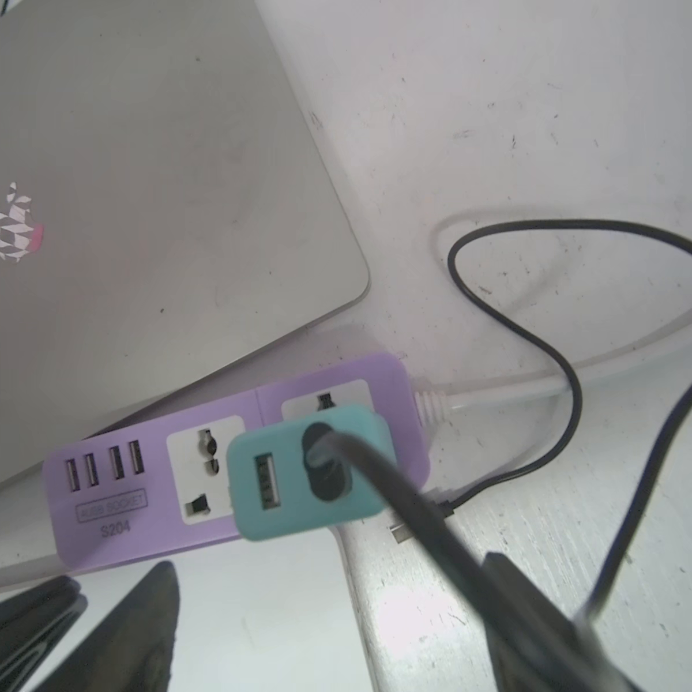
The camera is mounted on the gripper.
side-to-side offset of the purple power strip at x=136, y=516 from fingertips
Answer: Left 62 millimetres.
How far is the purple power strip at x=136, y=516 in front of your fingers, counting only the direction they point?
Answer: ~49 millimetres.
